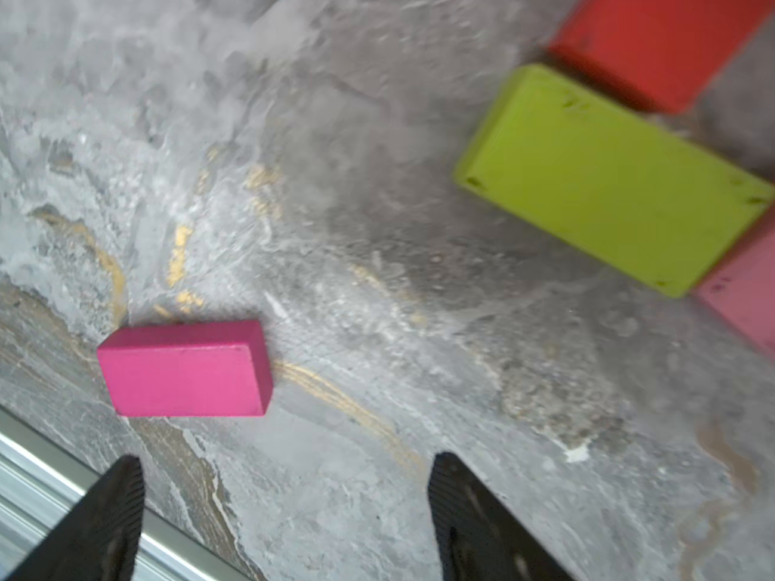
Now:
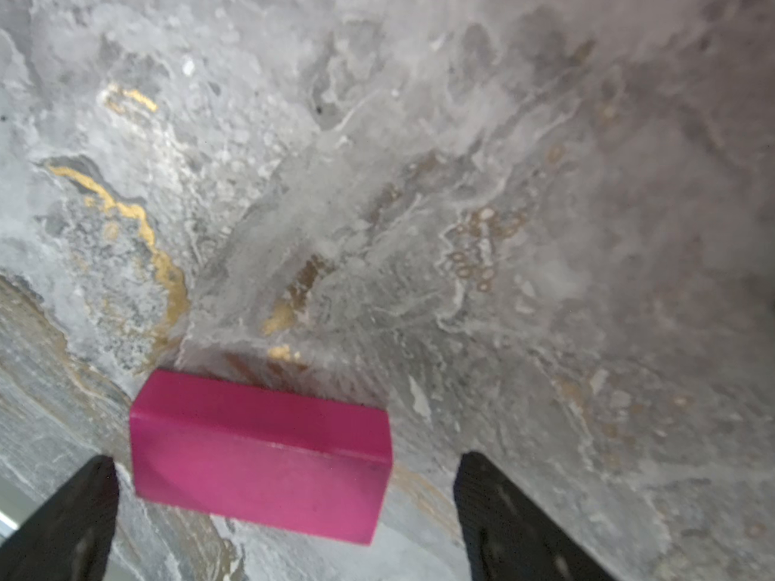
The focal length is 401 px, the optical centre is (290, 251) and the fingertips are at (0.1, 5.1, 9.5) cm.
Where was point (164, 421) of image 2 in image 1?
[115, 351]
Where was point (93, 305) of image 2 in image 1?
[74, 295]
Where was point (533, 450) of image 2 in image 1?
[364, 325]
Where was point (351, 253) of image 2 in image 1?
[198, 217]
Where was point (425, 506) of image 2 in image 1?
[316, 392]
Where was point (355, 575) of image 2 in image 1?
[298, 469]
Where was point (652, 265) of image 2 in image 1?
[365, 171]
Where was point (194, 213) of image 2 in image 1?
[109, 219]
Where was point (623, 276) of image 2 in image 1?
[352, 183]
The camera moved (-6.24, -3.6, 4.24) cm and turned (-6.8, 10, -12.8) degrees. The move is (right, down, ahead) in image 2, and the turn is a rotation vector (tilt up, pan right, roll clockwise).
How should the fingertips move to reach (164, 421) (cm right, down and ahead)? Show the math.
Same point in image 1: (115, 351)
Lens distortion: small
Without the rotation = (115, 351) rotated by (6.8, -10, 12.8) degrees = (14, 257)
Parallax in y = 257 - 421 = -164 px
Pixels from centre = 257 - 251 = 6 px
Depth = (focal length * move down - pixels from centre * move ahead) / parallax = (401 * (-3.6) - 6 * 4.24) / (-164) = (-1443.6 - 25.44) / (-164) = -1469.04 / (-164) = 9.0 cm
Right of the camera ~ -2.8 cm
Down from the camera ~ 3.5 cm
Offset = (right, down, depth) - fingertips = (-2.8, 3.5, 9.0) - (0.1, 5.1, 9.5) = (-2.9, -1.6, -0.5) cm
Between the fingers? maybe
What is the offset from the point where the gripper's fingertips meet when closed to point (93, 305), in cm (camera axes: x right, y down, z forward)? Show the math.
Same point in image 1: (74, 295)
Lens distortion: small
Without the rotation = (74, 295) rotated by (6.8, -10, 12.8) degrees = (-26, 187)
Parallax in x = -26 - 93 = -119 px
Pixels from centre = -26 - 290 = -316 px
Depth = (focal length * move right - pixels from centre * move ahead) / parallax = (401 * (-6.24) - (-316) * 4.24) / (-119) = (-2502.24 - (-1339.84)) / (-119) = -1162.4 / (-119) = 9.8 cm
Right of the camera = (x - centre x) * depth / focal length = (93 - 290) * 9.8 / 401 = -4.8 cm
Down from the camera = (y - centre y) * depth / focal length = (305 - 251) * 9.8 / 401 = 1.3 cm
Offset = (right, down, depth) - fingertips = (-4.8, 1.3, 9.8) - (0.1, 5.1, 9.5) = (-4.9, -3.8, 0.3) cm
Between the fingers? no
